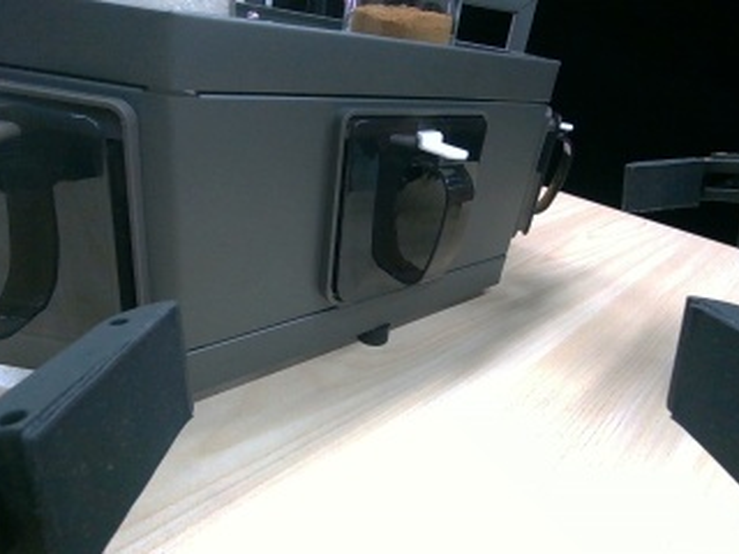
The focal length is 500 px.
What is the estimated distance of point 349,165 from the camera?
0.192 meters

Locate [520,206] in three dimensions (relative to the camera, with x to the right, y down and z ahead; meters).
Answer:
(0.093, -0.043, 0.303)

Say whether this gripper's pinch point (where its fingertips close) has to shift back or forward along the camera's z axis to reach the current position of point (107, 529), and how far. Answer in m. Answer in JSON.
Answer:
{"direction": "back", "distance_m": 0.043}

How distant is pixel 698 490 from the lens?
0.193 metres

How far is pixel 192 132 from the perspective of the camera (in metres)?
0.153

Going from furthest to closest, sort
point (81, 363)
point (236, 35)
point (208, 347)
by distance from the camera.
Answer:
point (208, 347) → point (236, 35) → point (81, 363)

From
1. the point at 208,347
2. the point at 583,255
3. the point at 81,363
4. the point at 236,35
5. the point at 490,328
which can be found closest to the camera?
the point at 81,363

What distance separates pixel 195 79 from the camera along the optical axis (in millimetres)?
146

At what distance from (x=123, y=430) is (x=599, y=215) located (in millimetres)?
533

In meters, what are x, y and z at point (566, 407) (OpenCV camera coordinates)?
(0.093, 0.061, 0.231)

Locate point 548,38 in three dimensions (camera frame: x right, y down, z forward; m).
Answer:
(0.382, -0.509, 1.049)

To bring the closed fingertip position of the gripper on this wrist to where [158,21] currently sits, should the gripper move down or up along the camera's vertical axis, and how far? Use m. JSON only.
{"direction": "up", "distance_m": 0.076}

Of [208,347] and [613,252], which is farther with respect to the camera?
[613,252]

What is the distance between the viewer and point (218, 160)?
0.533 ft

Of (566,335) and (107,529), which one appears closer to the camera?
(107,529)

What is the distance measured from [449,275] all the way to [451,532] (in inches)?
5.76

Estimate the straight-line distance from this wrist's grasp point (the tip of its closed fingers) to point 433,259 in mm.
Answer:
103

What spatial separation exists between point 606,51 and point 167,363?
44.93 inches

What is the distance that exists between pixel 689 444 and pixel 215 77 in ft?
0.787

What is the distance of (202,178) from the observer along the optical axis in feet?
0.529

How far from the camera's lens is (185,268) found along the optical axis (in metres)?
0.171

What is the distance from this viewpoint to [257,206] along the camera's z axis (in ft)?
0.588

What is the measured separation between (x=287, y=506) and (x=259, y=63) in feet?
0.474

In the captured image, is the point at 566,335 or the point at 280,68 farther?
the point at 566,335

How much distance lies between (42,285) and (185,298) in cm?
4.6

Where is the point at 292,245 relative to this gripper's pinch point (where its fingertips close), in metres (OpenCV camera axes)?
(-0.044, -0.020, 0.085)

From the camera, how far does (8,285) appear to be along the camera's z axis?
6.47 inches
